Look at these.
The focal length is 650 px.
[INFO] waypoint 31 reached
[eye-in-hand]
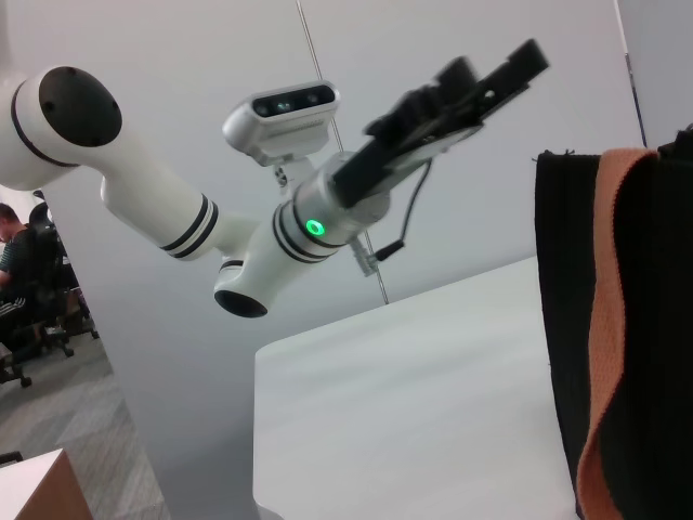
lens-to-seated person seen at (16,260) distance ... 399cm
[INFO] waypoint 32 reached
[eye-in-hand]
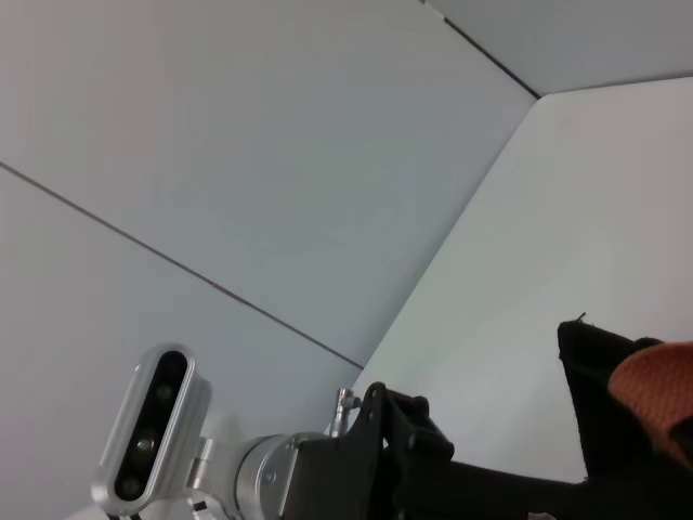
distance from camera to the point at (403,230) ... 82cm
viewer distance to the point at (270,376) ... 81cm
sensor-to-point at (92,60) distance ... 68cm
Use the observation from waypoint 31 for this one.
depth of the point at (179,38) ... 83cm
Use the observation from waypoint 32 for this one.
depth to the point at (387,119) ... 79cm
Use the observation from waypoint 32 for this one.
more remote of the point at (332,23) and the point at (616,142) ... the point at (332,23)
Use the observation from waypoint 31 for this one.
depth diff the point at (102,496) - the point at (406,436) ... 180cm
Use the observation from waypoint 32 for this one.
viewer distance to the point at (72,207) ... 71cm
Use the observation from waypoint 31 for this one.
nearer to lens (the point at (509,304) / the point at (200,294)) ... the point at (509,304)
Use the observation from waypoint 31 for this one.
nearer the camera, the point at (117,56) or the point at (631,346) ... the point at (631,346)
